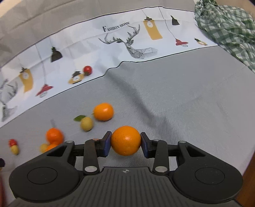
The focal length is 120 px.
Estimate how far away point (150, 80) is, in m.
0.286
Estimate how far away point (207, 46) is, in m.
0.428
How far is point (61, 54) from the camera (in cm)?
40.7
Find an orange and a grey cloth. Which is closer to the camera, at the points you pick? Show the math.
Orange: at (125, 139), depth ≈ 11.5 cm
Grey cloth: at (127, 86), depth ≈ 27.6 cm
Comparison: 11.5 < 27.6
Closer: orange
